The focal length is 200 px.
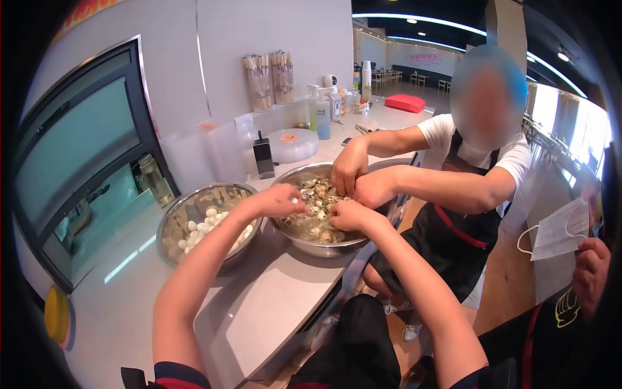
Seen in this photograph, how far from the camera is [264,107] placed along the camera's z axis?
71.7 cm

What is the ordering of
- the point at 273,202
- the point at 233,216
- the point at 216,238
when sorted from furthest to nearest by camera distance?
the point at 273,202, the point at 233,216, the point at 216,238

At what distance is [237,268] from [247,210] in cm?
17.8

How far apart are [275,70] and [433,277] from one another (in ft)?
2.887

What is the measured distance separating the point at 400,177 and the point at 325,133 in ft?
1.996

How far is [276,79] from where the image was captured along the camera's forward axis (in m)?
0.747

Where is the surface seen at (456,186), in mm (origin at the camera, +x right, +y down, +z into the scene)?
(280, -13, 321)

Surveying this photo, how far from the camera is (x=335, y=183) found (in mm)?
489

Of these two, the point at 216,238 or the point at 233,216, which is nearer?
the point at 216,238

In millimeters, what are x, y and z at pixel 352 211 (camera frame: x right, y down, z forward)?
(65, 31, 347)

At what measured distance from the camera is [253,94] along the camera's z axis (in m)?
0.680

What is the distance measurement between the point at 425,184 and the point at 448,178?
0.053 meters

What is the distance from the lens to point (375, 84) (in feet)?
21.268

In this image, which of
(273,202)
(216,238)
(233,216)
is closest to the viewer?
(216,238)

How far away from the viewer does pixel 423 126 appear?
586mm

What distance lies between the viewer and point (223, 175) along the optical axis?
1.923 feet

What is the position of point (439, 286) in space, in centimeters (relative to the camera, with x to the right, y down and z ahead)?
(17.5, 13.0, 21.6)

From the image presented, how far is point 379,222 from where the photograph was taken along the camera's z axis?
0.313 meters

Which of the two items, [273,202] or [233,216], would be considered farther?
[273,202]

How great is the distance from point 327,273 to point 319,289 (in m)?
0.041

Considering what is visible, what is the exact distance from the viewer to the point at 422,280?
23.0 centimetres

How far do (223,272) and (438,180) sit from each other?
0.479 meters
